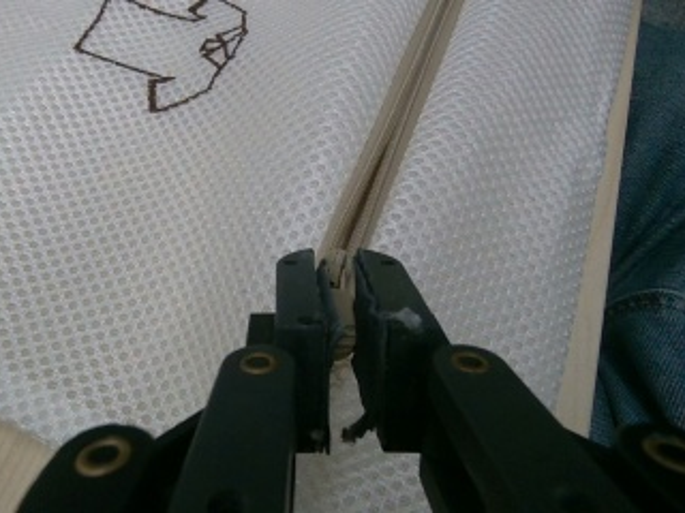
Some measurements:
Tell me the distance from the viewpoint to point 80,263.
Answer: Maybe 0.141 m.
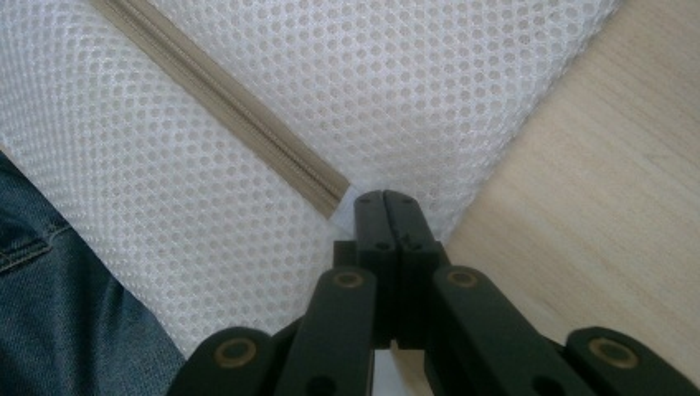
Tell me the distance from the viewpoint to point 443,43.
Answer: Maybe 0.104 m.
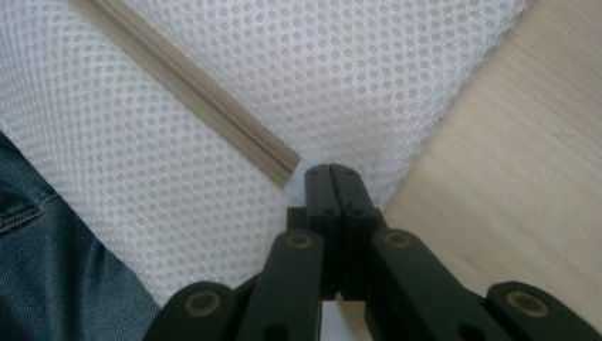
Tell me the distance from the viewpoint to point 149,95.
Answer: Maybe 0.102 m.
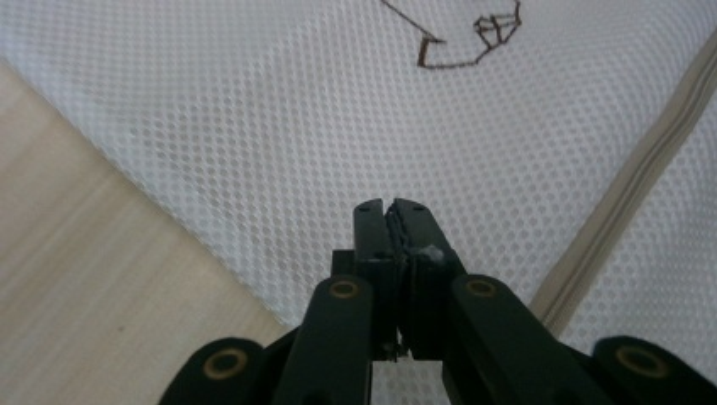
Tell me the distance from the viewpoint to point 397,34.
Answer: Maybe 0.163 m.
